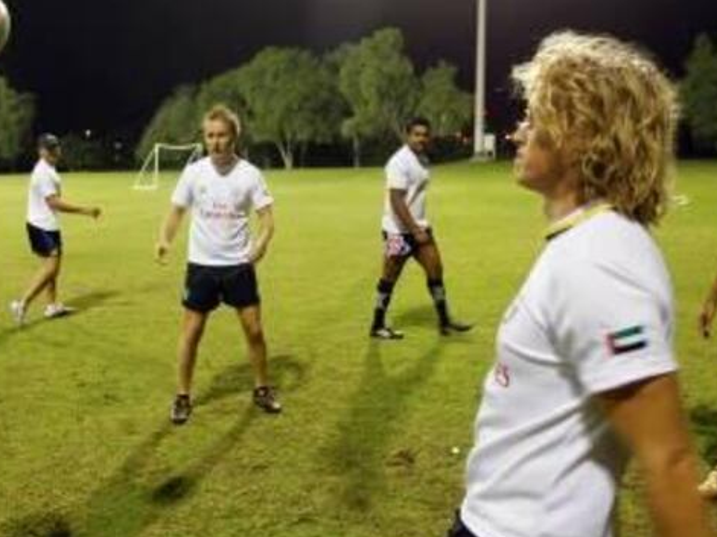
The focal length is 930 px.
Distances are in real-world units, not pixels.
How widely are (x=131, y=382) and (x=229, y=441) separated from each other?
2.15 metres

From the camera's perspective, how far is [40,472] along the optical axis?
20.8ft

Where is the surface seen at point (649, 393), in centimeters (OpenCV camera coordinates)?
(59, 26, 196)

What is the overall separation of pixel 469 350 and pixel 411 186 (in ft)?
6.34

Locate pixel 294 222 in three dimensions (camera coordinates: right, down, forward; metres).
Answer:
(-1.80, -1.27, 26.10)

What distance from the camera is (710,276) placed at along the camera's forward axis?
15.2 m

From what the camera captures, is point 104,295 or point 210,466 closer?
point 210,466

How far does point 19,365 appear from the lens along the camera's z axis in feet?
31.0

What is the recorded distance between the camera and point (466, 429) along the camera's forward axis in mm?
7381

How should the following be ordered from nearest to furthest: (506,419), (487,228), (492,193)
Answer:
(506,419)
(487,228)
(492,193)

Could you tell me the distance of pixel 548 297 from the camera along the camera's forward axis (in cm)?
207

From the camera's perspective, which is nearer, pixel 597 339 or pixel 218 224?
pixel 597 339

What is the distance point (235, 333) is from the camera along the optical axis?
10977mm

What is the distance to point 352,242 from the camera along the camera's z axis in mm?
20984

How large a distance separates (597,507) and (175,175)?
63368 mm

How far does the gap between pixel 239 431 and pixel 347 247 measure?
12.9m

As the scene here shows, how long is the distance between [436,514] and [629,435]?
12.8 feet

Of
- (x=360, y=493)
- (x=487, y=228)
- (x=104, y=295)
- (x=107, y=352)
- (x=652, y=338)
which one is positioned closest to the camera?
(x=652, y=338)

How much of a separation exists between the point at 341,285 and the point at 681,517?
1289 cm

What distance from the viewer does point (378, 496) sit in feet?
19.6

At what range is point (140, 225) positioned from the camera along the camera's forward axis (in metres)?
25.7

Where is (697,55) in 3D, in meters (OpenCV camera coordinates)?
(27.39, -17.24, 79.32)

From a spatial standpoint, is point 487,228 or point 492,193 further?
point 492,193
